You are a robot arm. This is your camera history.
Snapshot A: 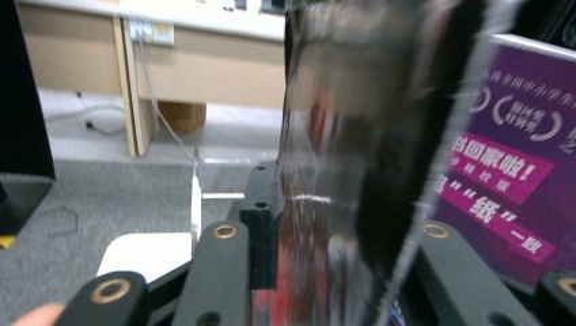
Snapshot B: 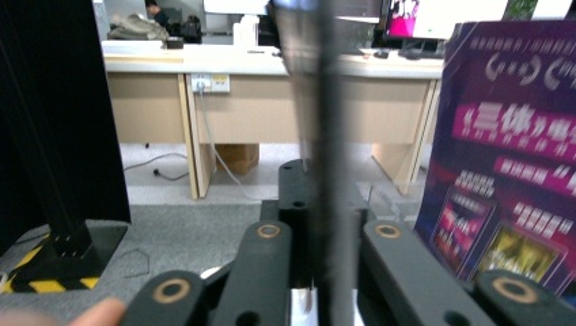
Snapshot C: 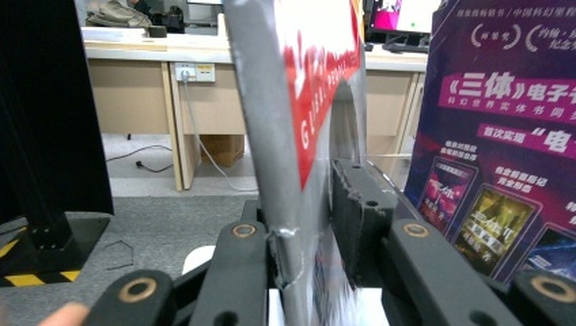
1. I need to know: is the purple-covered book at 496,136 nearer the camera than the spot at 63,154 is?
Yes
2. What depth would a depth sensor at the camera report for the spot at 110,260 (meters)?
1.13 metres
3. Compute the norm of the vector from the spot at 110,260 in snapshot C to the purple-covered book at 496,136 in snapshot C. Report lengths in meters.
1.31 metres
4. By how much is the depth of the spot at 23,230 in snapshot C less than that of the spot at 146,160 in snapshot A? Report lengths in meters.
0.30 metres
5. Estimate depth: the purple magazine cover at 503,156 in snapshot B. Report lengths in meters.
0.19 metres
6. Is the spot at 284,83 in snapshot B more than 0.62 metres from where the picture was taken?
Yes
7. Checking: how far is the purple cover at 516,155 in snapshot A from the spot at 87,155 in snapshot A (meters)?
1.72 metres
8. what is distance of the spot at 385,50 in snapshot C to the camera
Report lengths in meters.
1.55 metres
